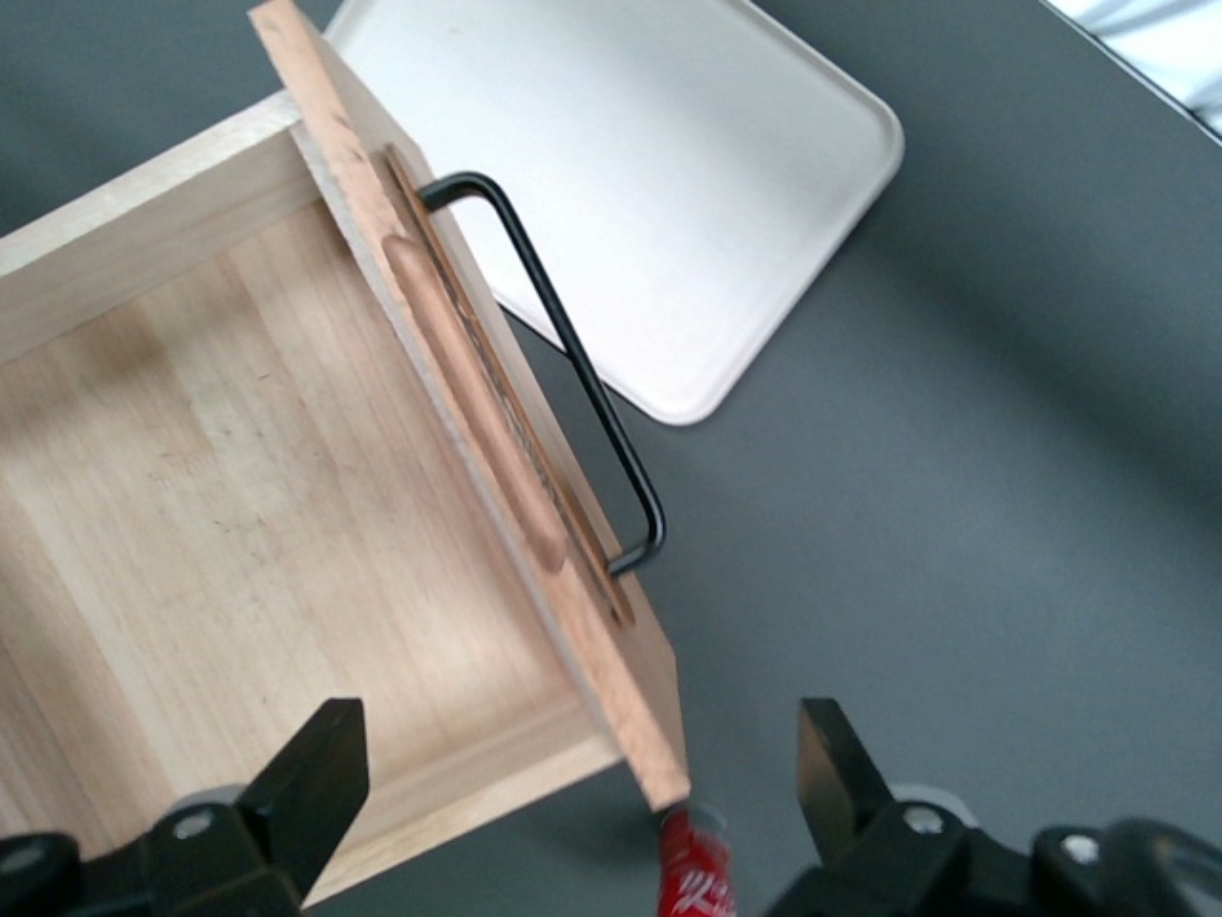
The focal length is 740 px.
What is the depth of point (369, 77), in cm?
53.3
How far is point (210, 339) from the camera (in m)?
0.34
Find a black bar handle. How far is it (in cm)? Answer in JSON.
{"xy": [589, 383], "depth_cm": 28.3}
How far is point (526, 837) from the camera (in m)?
0.59
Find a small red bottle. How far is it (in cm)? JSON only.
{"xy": [694, 881], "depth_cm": 49.5}
